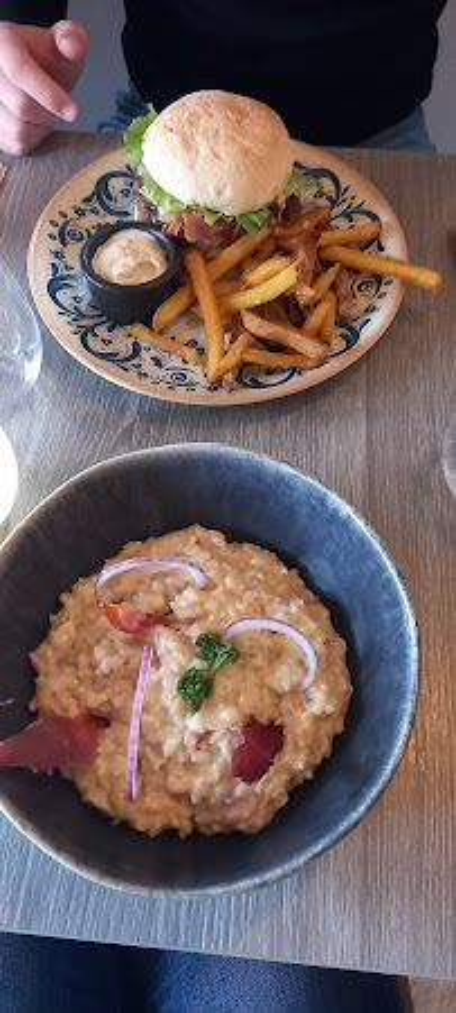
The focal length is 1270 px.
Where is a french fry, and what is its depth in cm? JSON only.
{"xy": [207, 308], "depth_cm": 91.2}
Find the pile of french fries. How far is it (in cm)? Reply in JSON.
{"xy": [266, 295], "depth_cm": 91.0}
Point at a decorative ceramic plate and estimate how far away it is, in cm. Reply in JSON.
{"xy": [153, 362], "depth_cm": 91.4}
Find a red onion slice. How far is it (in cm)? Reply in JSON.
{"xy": [135, 724], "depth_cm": 70.2}
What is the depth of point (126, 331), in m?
0.93
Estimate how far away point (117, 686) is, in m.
0.72
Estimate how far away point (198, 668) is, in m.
0.71
